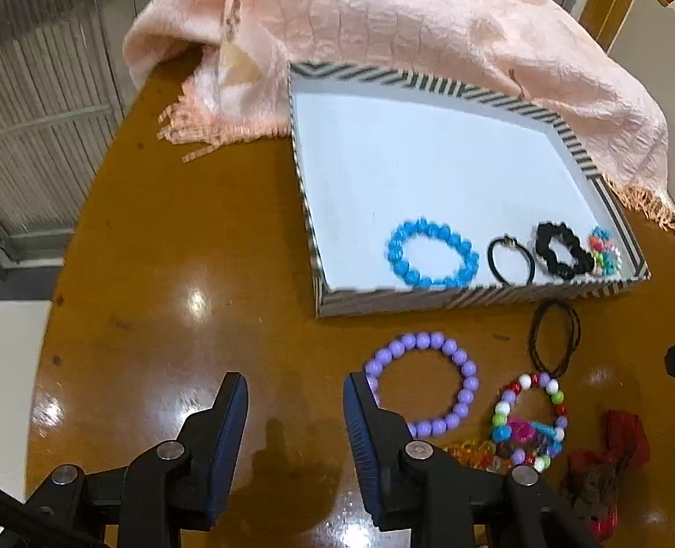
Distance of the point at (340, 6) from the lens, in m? 0.271m.
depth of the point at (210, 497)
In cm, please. 6.3cm.
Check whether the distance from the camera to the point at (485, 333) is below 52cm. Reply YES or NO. YES.
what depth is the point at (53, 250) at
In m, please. 0.968m.
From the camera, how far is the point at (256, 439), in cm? 16.7cm.
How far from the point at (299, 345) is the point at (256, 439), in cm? 5.8cm.
